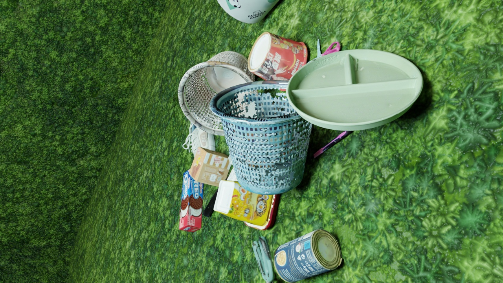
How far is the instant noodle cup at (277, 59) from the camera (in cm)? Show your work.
Edge pixels: (248, 56), (307, 56)
Actual size across the line of sight ≈ 15.5 cm
Size in the image = 307 - 248 = 59 px
Focal length ≈ 360 px
Depth = focal length * actual size / size in the image = 360 * 15.5 / 59 = 94.6 cm
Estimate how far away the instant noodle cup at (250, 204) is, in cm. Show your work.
Edge pixels: (216, 195), (276, 214)
Actual size across the line of sight ≈ 15.0 cm
Size in the image = sqrt((276 - 216)^2 + (214 - 195)^2) = 63 px
Depth = focal length * actual size / size in the image = 360 * 15.0 / 63 = 85.7 cm
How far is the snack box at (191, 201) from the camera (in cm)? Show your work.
Edge pixels: (188, 171), (184, 231)
Actual size across the line of sight ≈ 20.2 cm
Size in the image = sqrt((188 - 184)^2 + (231 - 171)^2) = 60 px
Depth = focal length * actual size / size in the image = 360 * 20.2 / 60 = 121.2 cm
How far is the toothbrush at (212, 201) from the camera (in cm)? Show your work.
Edge pixels: (234, 173), (204, 215)
Actual size across the line of sight ≈ 15.8 cm
Size in the image = sqrt((234 - 204)^2 + (215 - 173)^2) = 52 px
Depth = focal length * actual size / size in the image = 360 * 15.8 / 52 = 109.4 cm
